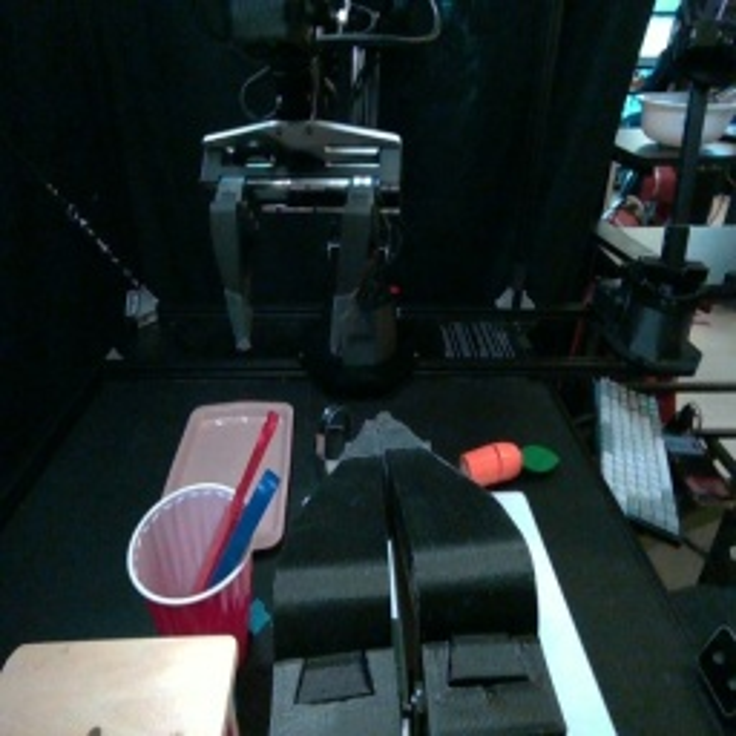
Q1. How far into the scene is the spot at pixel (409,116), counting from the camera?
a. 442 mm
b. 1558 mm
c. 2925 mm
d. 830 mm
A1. d

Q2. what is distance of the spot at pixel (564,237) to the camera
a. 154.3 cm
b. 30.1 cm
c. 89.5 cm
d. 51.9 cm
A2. c

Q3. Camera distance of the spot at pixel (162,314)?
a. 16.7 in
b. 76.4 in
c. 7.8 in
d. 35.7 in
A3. d

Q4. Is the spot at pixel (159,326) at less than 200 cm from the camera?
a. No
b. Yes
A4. b

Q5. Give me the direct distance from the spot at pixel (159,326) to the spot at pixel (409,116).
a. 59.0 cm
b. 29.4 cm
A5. a

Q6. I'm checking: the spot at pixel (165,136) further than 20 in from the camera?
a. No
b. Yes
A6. b

